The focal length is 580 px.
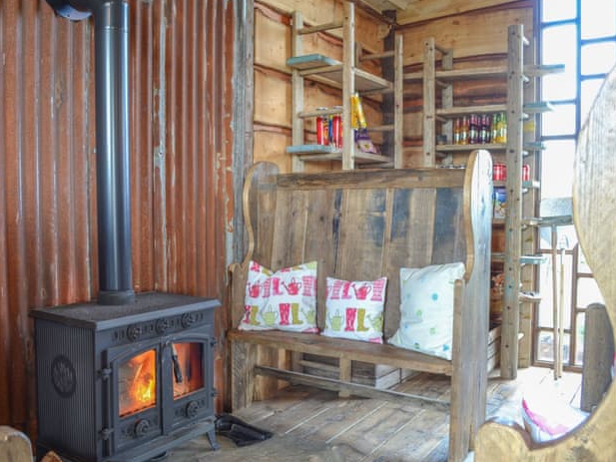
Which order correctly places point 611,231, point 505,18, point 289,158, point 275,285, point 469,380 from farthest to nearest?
point 505,18 → point 289,158 → point 275,285 → point 469,380 → point 611,231

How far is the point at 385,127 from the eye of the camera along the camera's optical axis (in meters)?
4.57

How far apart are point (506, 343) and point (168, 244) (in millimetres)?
2578

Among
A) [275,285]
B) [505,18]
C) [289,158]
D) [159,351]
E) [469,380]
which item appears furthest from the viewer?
[505,18]

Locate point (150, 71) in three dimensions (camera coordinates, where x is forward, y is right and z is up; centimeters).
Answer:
(282, -77, 78)

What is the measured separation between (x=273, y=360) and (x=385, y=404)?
0.75m

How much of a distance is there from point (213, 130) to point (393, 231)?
45.0 inches

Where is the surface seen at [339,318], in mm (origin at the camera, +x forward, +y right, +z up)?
(3039, 169, -464)

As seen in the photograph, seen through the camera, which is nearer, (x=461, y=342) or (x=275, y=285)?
(x=461, y=342)

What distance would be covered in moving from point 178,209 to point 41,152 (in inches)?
30.7

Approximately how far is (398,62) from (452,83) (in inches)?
24.1

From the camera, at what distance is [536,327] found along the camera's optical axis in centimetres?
452

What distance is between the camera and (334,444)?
2.86m

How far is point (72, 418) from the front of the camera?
7.13 feet

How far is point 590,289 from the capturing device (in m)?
4.37

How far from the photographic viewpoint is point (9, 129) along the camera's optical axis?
2.25 meters

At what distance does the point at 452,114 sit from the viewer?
4.48 metres

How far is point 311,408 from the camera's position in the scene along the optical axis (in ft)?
11.1

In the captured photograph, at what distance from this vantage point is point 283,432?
2.99m

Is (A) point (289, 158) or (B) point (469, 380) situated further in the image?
(A) point (289, 158)

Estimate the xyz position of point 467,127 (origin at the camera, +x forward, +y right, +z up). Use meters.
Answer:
(4.48, 1.24, 0.81)

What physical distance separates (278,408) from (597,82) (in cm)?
332

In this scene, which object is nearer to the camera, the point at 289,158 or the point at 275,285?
the point at 275,285
